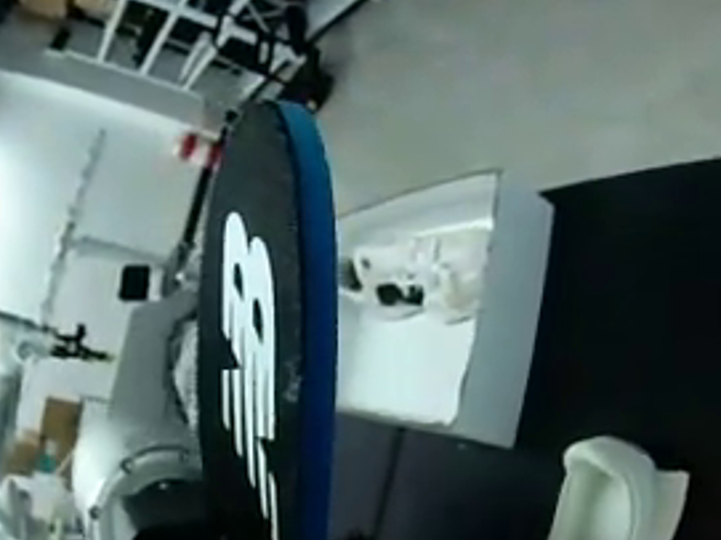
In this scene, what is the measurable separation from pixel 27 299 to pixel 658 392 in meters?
4.673

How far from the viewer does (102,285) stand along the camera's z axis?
4.078 m

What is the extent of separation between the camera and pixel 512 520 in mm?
544

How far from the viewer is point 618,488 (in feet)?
1.298

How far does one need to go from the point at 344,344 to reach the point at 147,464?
625 millimetres

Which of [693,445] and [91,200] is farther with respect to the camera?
[91,200]

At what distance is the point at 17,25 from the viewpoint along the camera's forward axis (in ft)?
13.757

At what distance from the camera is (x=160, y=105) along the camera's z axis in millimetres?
4837

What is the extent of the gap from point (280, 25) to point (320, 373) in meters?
4.492

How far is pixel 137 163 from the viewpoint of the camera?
4.675 metres

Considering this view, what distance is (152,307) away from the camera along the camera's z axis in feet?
7.603

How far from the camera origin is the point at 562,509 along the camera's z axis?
0.413m

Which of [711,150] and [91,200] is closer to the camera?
[711,150]

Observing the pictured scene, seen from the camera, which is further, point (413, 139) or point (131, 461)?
point (413, 139)

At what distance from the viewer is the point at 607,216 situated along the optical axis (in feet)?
1.901

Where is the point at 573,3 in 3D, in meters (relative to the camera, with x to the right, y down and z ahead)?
(0.812, -1.052, 1.882)

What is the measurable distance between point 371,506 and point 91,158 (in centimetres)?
433.3

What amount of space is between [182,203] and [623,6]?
407.1 cm

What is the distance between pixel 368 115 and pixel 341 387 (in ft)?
7.647

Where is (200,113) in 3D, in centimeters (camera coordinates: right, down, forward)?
(-144.2, -153.2, 505.4)

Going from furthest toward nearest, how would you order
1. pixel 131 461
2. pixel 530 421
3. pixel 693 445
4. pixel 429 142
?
pixel 429 142 → pixel 530 421 → pixel 693 445 → pixel 131 461

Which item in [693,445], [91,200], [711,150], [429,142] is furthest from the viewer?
[91,200]

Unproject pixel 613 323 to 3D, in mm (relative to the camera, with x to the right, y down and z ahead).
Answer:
(257, 42, 533)
